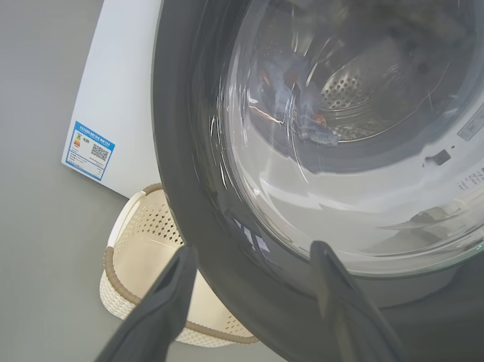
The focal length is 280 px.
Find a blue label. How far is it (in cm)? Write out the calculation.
Location: (89, 151)
Endpoints: (69, 142), (108, 162)
Apparent size = √((108 − 69)² + (162 − 142)²) = 44 px
Actual size ≈ 7.2 cm
Depth = focal length × actual size ÷ apparent size = 280 × 7.2 ÷ 44 = 45.8 cm
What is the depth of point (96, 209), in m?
0.538
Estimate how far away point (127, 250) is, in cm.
54.0
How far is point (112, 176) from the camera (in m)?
0.533
